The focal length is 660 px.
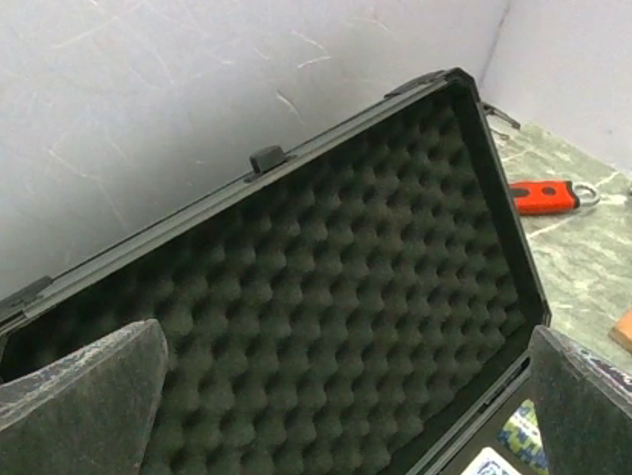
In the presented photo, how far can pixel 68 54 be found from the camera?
30.9cm

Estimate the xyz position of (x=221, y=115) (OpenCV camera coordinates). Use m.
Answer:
(-0.057, -0.074, 0.412)

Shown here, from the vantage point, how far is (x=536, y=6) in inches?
26.97

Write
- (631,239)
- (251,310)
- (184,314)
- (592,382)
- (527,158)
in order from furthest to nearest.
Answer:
(527,158)
(631,239)
(251,310)
(184,314)
(592,382)

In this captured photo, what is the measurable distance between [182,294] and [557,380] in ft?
0.817

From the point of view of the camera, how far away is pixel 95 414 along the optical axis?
0.114 meters

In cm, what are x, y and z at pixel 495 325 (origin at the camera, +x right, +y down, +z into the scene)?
(13.3, 6.5, 47.9)

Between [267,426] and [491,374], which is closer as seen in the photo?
[267,426]

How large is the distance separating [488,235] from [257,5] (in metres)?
0.223

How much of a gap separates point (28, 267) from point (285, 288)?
0.136 meters

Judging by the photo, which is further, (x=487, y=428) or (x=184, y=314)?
(x=487, y=428)

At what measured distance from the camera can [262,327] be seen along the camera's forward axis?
373 mm

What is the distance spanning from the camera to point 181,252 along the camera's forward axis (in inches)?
13.33

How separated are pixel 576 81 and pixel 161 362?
26.01 inches

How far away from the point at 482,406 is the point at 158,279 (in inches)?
9.40

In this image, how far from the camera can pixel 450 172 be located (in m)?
0.455

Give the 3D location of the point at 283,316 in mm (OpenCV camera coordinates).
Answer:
(-18, 45, 381)

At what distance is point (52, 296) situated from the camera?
294 millimetres

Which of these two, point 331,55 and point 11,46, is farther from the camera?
point 331,55

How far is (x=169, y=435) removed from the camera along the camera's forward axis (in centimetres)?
33.9

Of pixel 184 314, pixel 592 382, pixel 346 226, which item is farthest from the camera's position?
pixel 346 226

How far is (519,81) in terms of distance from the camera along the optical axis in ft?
2.435

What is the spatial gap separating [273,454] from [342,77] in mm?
277
